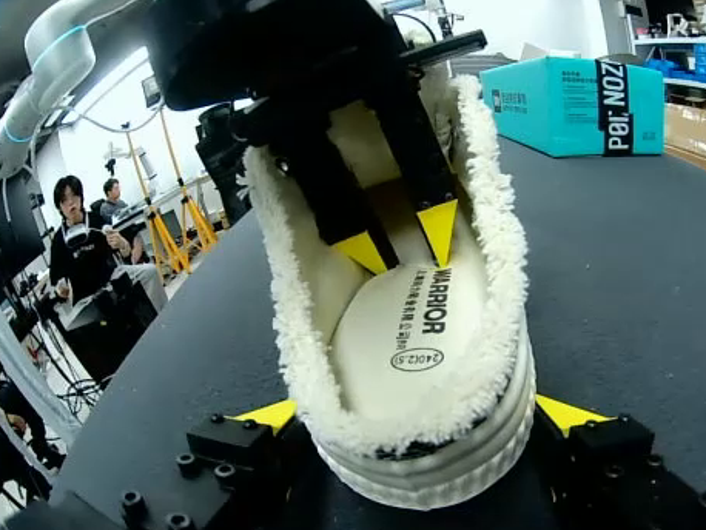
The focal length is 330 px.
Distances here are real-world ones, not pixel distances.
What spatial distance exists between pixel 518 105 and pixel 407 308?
0.490 m

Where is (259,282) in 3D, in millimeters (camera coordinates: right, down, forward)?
(-74, 13, 247)

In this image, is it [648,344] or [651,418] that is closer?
[651,418]

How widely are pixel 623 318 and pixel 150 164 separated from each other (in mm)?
3943

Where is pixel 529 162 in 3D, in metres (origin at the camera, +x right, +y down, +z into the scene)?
(0.226, -0.140, 0.366)

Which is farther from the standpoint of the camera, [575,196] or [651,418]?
[575,196]

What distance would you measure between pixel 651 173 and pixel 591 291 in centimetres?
30.2

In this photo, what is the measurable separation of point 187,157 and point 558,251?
393.3 centimetres

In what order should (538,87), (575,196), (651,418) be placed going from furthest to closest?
1. (538,87)
2. (575,196)
3. (651,418)

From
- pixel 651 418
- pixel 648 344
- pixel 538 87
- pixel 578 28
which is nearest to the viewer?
pixel 651 418

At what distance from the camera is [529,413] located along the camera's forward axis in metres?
0.078

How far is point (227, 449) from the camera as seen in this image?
7.2cm

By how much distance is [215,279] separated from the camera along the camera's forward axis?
28.1 cm

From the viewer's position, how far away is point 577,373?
98mm

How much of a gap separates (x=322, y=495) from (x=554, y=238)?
0.672 feet

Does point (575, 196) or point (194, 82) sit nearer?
point (194, 82)

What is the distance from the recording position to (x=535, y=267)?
6.59 inches

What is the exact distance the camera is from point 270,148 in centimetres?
13.6

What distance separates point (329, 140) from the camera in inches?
5.27

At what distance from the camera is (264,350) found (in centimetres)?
17.1

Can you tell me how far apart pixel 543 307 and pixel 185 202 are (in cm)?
328.9

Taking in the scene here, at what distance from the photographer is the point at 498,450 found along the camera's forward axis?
0.068 meters

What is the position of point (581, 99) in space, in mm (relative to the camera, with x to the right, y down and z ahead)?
(290, -230, 310)
